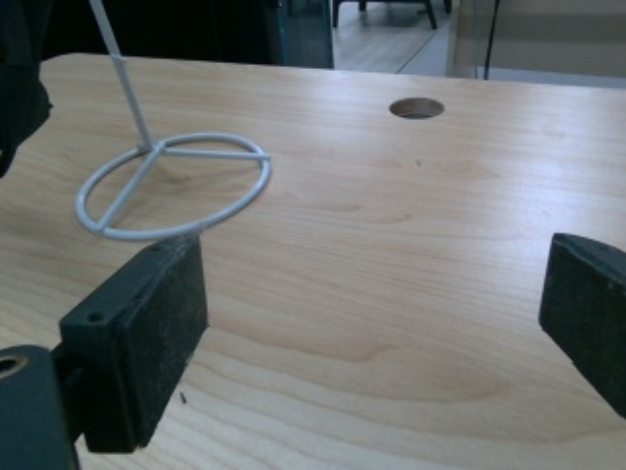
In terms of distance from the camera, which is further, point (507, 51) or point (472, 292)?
point (507, 51)

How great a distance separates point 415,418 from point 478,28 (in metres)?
1.42

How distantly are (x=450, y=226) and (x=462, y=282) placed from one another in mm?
46

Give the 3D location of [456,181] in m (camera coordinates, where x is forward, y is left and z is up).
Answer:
(0.281, -0.097, 0.036)

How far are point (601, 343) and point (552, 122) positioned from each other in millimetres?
315

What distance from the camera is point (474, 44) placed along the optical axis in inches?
52.18

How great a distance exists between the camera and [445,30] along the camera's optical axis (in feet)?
9.38

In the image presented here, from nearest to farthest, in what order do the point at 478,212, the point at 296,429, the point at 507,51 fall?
the point at 296,429, the point at 478,212, the point at 507,51

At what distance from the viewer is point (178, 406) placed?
0.584 ft

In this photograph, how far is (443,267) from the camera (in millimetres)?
221

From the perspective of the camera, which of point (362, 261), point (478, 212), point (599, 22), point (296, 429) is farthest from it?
point (599, 22)

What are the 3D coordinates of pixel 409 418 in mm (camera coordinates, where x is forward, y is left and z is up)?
(162, -37, -71)

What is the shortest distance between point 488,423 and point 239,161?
0.25 m

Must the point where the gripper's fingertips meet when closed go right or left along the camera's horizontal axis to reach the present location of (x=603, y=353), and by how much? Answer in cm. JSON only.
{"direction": "right", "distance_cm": 3.8}

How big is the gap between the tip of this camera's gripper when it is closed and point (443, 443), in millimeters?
87

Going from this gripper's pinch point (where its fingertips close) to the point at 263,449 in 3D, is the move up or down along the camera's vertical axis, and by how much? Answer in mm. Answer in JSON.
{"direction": "down", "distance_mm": 74}

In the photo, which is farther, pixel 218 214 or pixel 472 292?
pixel 218 214

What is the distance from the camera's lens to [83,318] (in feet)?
0.21

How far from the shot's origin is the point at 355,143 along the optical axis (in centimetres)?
33.6

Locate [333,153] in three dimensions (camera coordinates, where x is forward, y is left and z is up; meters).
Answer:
(0.328, -0.016, 0.063)

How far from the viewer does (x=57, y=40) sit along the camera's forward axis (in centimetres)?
126.2

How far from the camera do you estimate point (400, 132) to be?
1.132 ft

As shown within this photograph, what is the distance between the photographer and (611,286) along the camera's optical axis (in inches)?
2.86

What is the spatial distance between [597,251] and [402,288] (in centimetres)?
13.4

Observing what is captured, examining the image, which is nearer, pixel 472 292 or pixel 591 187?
pixel 472 292

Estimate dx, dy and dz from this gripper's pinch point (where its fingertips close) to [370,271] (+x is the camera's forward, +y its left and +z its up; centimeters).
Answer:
(11.4, -1.5, -1.3)

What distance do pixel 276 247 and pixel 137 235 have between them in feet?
0.29
